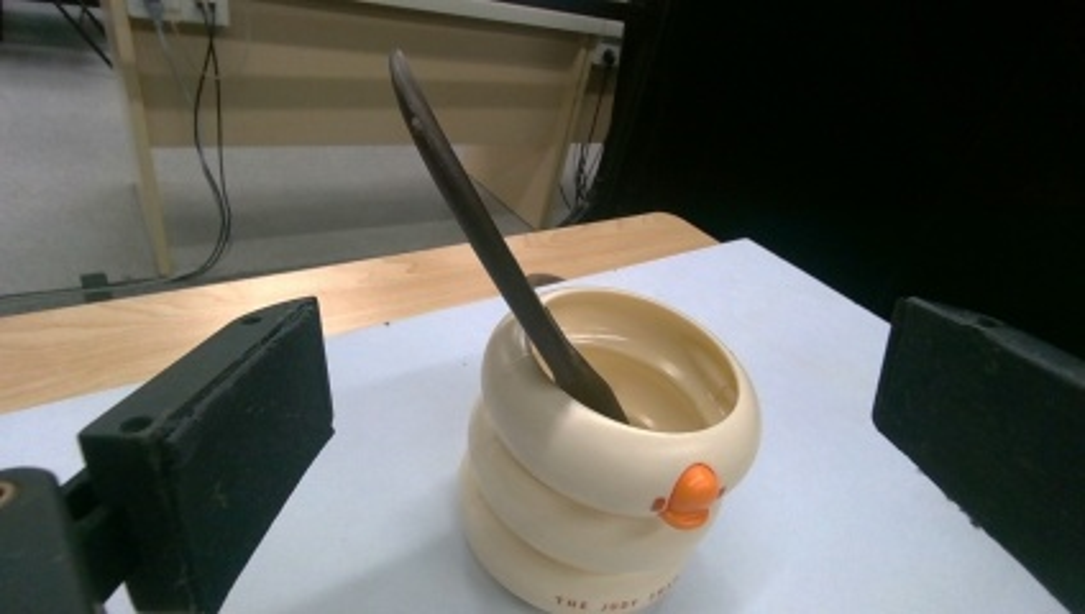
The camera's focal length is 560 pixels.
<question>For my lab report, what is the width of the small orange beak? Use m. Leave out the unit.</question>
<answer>0.020</answer>
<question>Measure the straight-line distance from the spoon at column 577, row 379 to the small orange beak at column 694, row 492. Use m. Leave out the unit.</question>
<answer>0.048</answer>
